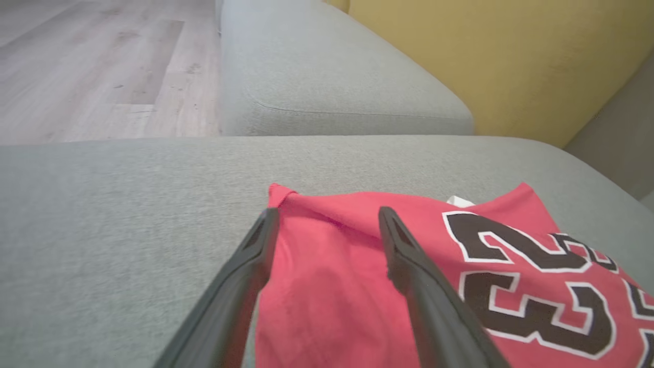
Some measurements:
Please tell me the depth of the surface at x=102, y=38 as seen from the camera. Roughly 1.239 m.
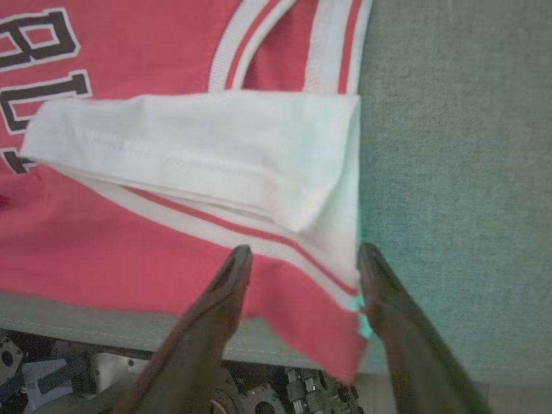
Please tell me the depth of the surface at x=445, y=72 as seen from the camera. Roughly 0.114 m.
